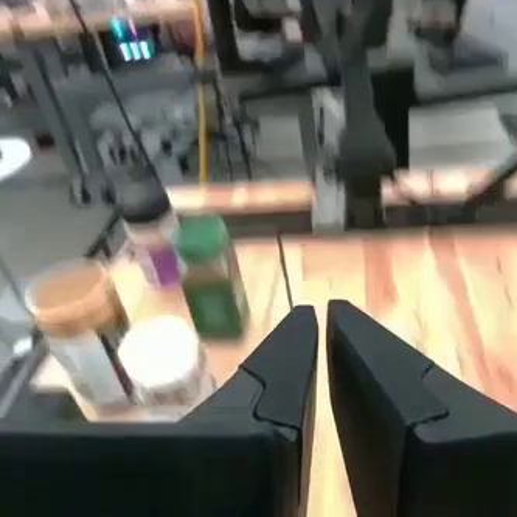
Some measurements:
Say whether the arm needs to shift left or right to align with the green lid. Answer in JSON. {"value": "left"}
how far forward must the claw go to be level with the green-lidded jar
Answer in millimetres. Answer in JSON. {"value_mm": 268}
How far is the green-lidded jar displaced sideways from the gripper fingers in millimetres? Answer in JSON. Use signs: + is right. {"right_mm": -62}
